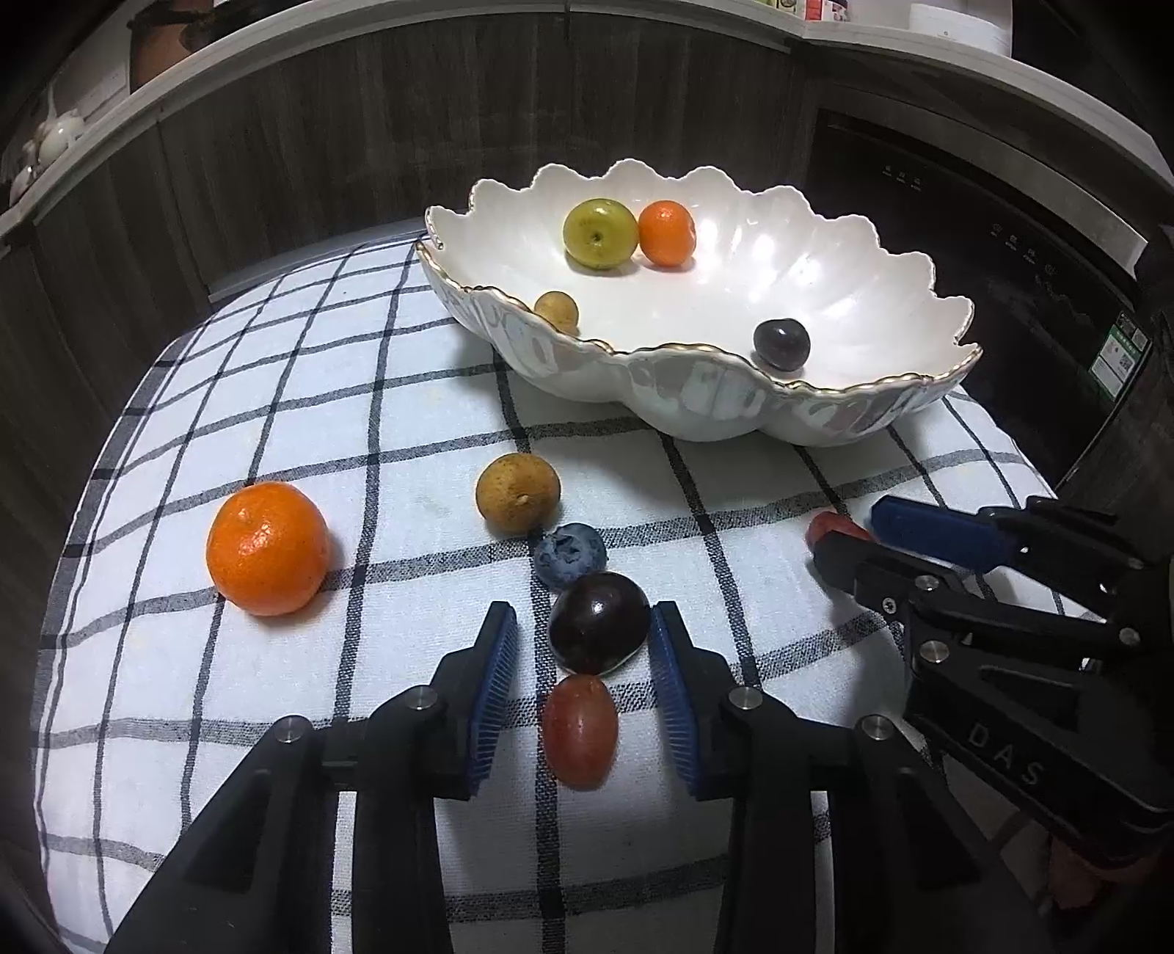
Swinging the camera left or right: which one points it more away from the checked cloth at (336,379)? right
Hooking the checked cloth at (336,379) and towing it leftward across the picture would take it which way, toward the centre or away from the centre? away from the centre
